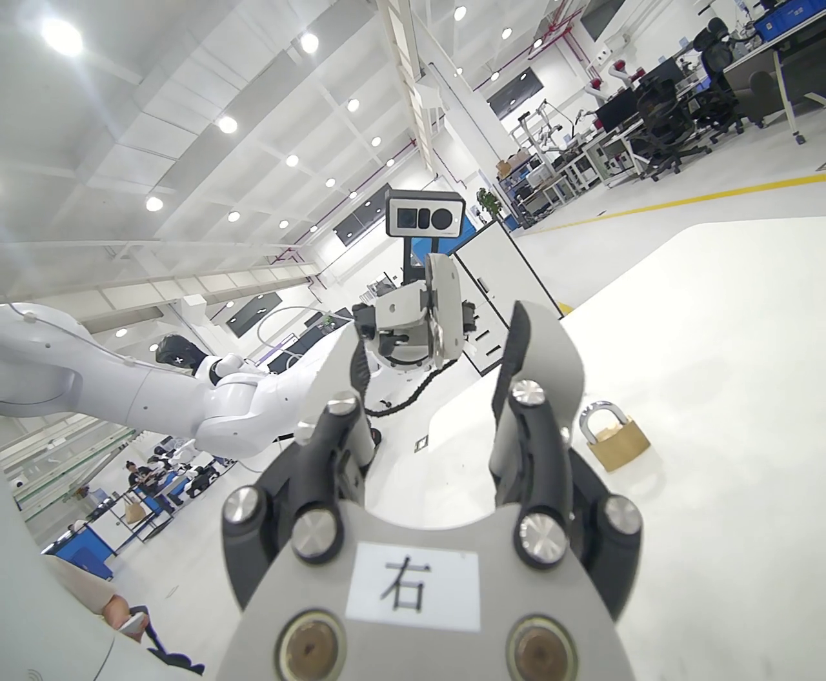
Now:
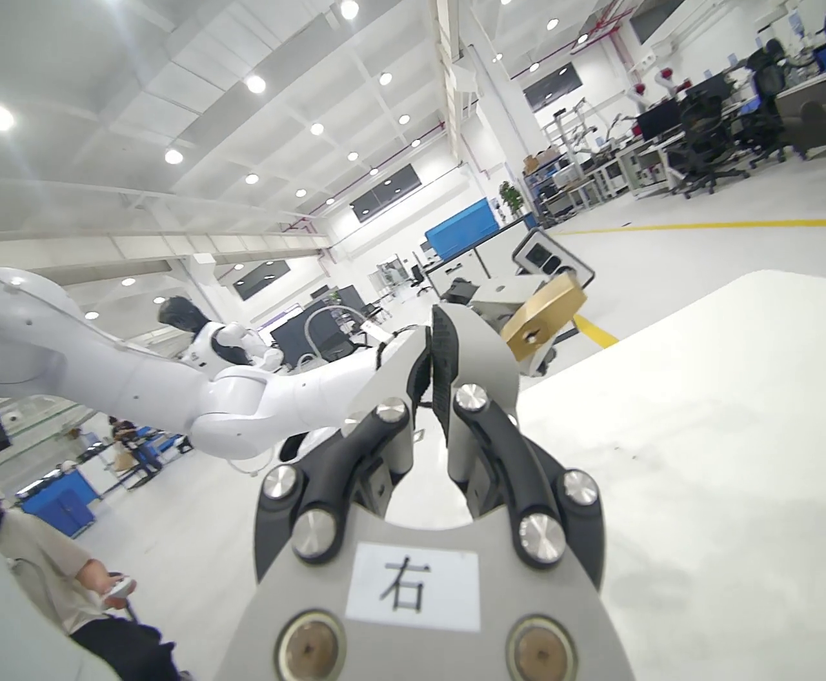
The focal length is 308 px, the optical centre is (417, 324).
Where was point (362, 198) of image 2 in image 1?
[345, 222]
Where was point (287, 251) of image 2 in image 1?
[276, 283]
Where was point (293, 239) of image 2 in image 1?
[281, 270]
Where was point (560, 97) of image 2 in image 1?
[523, 101]
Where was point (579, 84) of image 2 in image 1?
[540, 86]
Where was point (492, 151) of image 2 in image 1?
[465, 161]
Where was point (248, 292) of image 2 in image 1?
[241, 328]
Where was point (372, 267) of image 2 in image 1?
[363, 288]
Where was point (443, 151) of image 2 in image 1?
[418, 167]
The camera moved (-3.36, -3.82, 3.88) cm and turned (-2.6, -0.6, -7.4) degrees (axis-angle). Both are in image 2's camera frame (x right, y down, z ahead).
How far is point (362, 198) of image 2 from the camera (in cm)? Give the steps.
In image 1: (345, 222)
Lens distortion: small
Without the rotation = (345, 222) rotated by (2.6, 0.6, 7.4) degrees = (362, 198)
Shift in x = 362 - 362 = 0 px, too small to triangulate
Estimated depth ≈ 677.1 cm
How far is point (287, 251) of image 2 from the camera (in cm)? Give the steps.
In image 1: (276, 283)
Lens distortion: small
Without the rotation = (276, 283) rotated by (2.6, 0.6, 7.4) degrees = (286, 251)
Shift in x = 286 - 287 = -1 px, too small to triangulate
Estimated depth ≈ 685.3 cm
